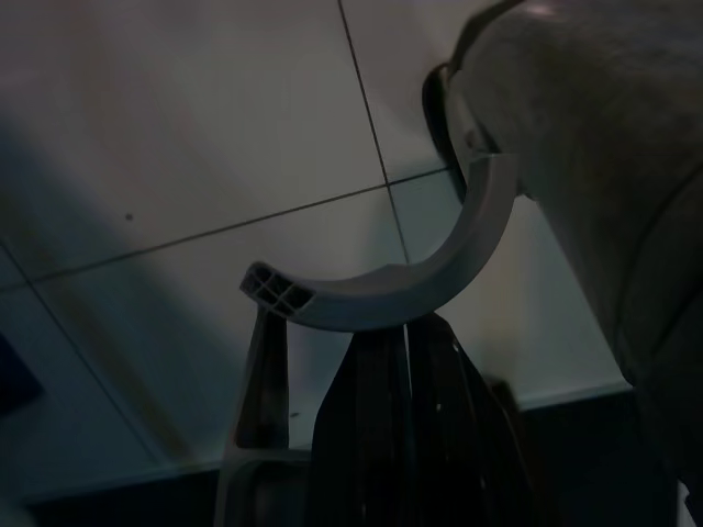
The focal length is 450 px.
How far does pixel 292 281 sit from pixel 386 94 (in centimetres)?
53.3

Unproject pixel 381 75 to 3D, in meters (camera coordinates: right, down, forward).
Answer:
(0.033, -0.236, 0.561)

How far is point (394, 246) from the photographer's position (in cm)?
66.9

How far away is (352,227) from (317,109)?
17.2cm

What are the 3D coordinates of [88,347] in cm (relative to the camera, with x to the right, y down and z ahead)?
(-44.6, 14.2, 74.2)

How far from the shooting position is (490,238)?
9.4 cm

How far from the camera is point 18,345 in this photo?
735mm

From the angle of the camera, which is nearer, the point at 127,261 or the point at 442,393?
the point at 442,393

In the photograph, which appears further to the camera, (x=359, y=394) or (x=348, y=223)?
(x=348, y=223)

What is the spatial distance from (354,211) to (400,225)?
71mm

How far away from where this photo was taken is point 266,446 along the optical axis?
0.090 meters

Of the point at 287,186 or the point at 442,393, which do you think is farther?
the point at 287,186

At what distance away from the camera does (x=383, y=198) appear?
637 millimetres

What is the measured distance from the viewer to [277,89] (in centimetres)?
57.9

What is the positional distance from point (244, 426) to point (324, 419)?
2.2 cm

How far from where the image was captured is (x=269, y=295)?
3.40 inches

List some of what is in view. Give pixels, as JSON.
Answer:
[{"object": "curved grey plastic strip", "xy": [406, 279]}]

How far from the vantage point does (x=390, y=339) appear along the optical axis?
0.286 feet
